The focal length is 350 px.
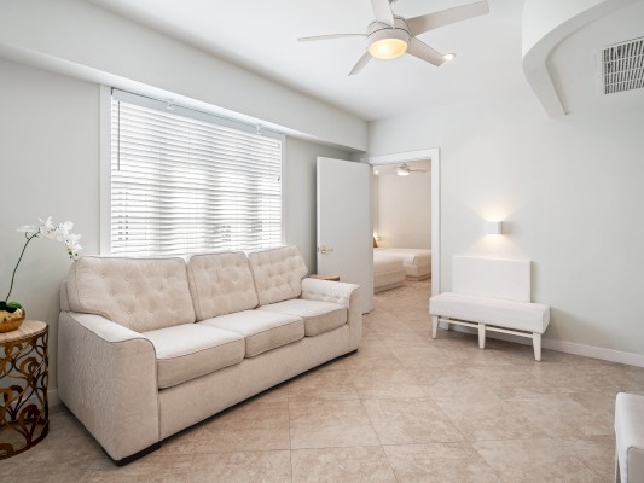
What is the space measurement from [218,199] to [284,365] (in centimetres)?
176

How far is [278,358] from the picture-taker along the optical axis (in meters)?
2.69

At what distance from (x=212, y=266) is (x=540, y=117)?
3.63 m

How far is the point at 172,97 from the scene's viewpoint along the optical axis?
2931 mm

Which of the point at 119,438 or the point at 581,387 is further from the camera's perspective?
the point at 581,387

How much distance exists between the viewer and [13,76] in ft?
7.36

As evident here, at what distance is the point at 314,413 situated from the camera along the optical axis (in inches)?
93.2

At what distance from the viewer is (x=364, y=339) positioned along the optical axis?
155 inches

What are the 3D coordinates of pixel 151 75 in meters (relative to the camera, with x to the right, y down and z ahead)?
(-1.31, -1.28, 2.68)

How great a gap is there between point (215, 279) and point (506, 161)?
3.35 meters

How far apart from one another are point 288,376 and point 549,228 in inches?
119

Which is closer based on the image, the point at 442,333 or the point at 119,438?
the point at 119,438

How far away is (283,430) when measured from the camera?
85.2 inches

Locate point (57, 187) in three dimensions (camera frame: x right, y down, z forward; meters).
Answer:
(-1.86, -0.38, 2.43)

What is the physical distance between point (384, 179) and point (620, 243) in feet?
22.3

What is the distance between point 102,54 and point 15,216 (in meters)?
1.23

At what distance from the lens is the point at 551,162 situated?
3.68 metres

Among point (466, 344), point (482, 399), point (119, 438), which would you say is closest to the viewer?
point (119, 438)

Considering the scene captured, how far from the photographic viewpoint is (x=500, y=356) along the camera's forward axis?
3476 mm

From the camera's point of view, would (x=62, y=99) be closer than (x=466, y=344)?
Yes

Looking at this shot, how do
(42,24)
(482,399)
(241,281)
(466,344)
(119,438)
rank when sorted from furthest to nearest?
1. (466,344)
2. (241,281)
3. (482,399)
4. (42,24)
5. (119,438)

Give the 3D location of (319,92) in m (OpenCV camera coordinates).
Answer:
(-0.03, -1.68, 3.97)

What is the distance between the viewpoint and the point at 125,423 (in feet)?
5.85
